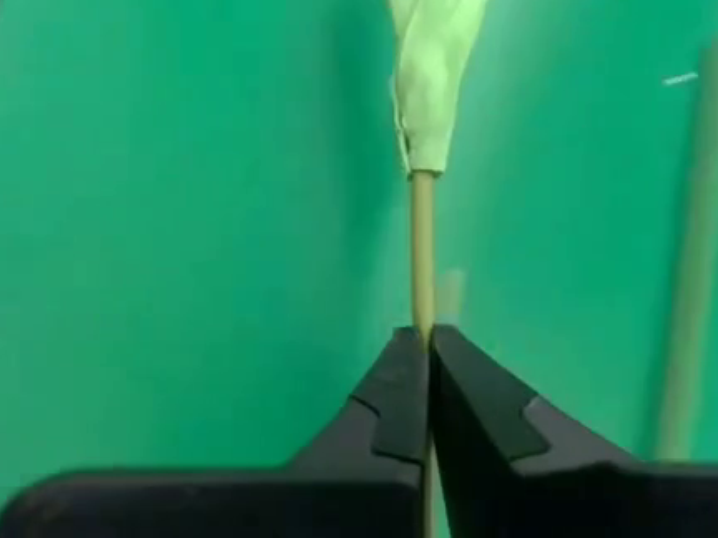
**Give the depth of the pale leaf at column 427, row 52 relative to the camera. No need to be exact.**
roughly 0.11 metres

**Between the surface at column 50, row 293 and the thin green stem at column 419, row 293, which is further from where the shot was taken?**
the surface at column 50, row 293

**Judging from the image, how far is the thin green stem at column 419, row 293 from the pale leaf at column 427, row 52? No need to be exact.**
roughly 0.05 metres

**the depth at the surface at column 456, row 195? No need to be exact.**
roughly 0.18 metres

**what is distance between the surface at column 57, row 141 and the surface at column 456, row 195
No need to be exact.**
roughly 0.13 metres

